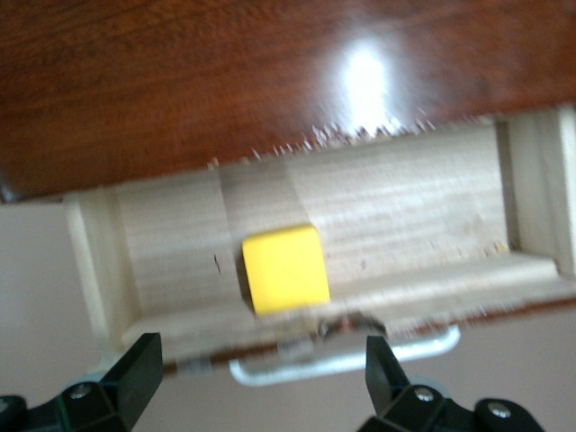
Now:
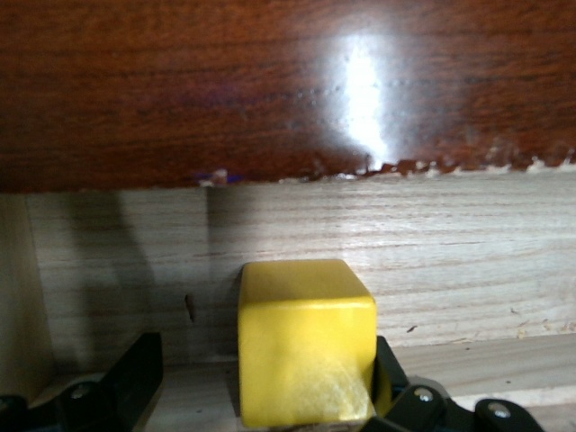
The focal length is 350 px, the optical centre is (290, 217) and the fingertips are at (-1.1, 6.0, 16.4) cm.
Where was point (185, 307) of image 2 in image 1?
[215, 264]
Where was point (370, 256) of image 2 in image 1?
[327, 219]
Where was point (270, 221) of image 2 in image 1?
[260, 203]
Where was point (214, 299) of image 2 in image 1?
[232, 258]
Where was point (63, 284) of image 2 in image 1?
[142, 256]
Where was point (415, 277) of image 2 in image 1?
[359, 229]
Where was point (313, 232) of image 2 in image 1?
[288, 207]
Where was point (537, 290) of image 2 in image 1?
[447, 229]
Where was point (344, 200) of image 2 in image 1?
[303, 184]
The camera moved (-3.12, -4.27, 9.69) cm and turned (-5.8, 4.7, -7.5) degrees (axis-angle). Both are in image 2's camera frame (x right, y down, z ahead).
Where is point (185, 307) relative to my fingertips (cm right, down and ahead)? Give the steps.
Match in image 1: (215, 264)
Lens distortion: small
Without the rotation = (215, 264) rotated by (5.8, -4.7, 7.5) degrees = (182, 217)
Parallax in y = 217 - 307 = -90 px
Pixels from centre = 217 - 217 = 0 px
Depth = (focal length * move down - pixels from centre * move ahead) / parallax = (350 * (-4.27) - 0 * 9.69) / (-90) = (-1494.5 - 0) / (-90) = -1494.5 / (-90) = 16.6 cm
Right of the camera = (x - centre x) * depth / focal length = (185 - 290) * 16.6 / 350 = -5.0 cm
Down from the camera = (y - centre y) * depth / focal length = (307 - 217) * 16.6 / 350 = 4.3 cm
From the fingertips = (right, down, depth) - fingertips = (-5.0, 4.3, 16.6) - (-1.1, 6.0, 16.4) = (-3.9, -1.7, 0.2) cm
If I closed now, would that point be between the fingertips? maybe
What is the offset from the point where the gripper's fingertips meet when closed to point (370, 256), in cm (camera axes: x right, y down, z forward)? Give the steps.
Match in image 1: (327, 219)
Lens distortion: small
Without the rotation = (327, 219) rotated by (5.8, -4.7, 7.5) degrees = (300, 187)
Parallax in x = 300 - 370 = -70 px
Pixels from centre = 300 - 290 = 10 px
Depth = (focal length * move right - pixels from centre * move ahead) / parallax = (350 * (-3.12) - 10 * 9.69) / (-70) = (-1092 - 96.9) / (-70) = -1188.9 / (-70) = 17.0 cm
Right of the camera = (x - centre x) * depth / focal length = (370 - 290) * 17.0 / 350 = 3.9 cm
Down from the camera = (y - centre y) * depth / focal length = (256 - 217) * 17.0 / 350 = 1.9 cm
From the fingertips = (right, down, depth) - fingertips = (3.9, 1.9, 17.0) - (-1.1, 6.0, 16.4) = (5.0, -4.1, 0.6) cm
If I closed now, would that point be between the fingertips? no
